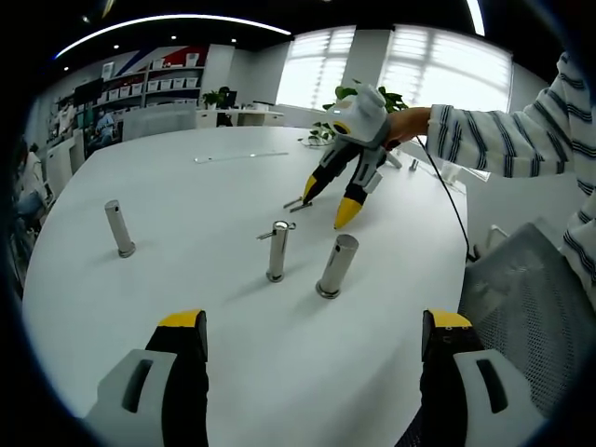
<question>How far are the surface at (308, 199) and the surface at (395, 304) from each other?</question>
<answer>Roughly 21.1 cm in a straight line.</answer>
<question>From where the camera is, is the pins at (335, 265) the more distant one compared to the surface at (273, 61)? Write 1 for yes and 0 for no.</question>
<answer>0</answer>
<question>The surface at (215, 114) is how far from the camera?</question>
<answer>It's about 220.5 cm away.</answer>
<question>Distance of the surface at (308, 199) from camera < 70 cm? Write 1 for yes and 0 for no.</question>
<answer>1</answer>
